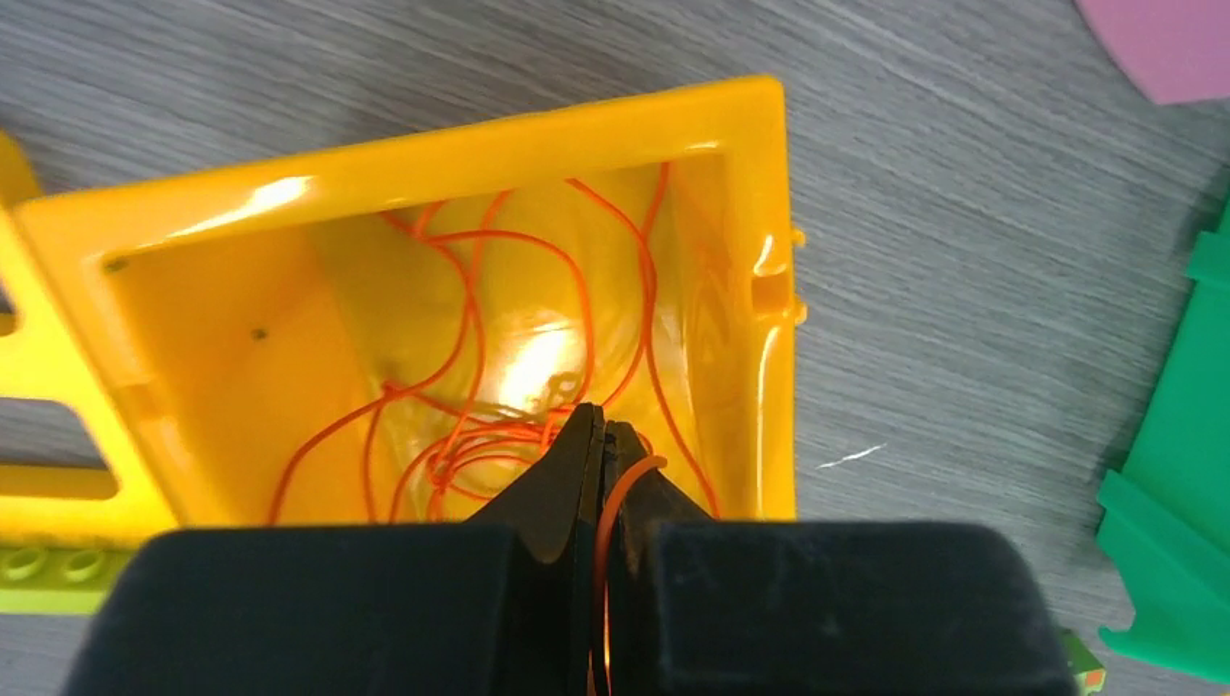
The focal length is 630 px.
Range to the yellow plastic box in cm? Maybe 11.8 centimetres.
